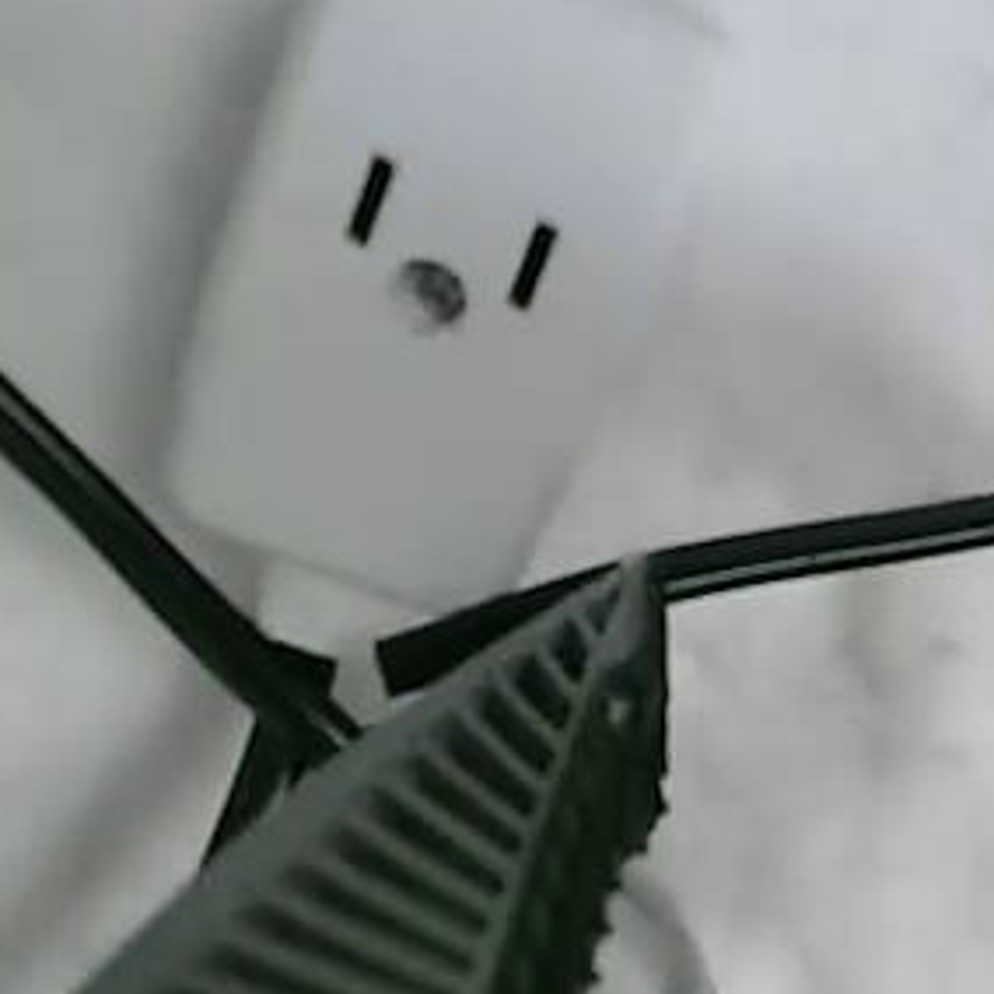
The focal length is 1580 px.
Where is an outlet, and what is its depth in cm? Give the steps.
Location: (435, 278)
Edges: (243, 178), (641, 333)
Apparent size = √((641 - 243)² + (333 - 178)²) = 427 px
True size ≈ 3.0 cm
Depth = focal length · true size / apparent size = 1580 · 3.0 / 427 = 11.1 cm
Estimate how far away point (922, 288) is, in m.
0.127
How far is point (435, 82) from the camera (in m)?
0.109
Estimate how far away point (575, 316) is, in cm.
11.3
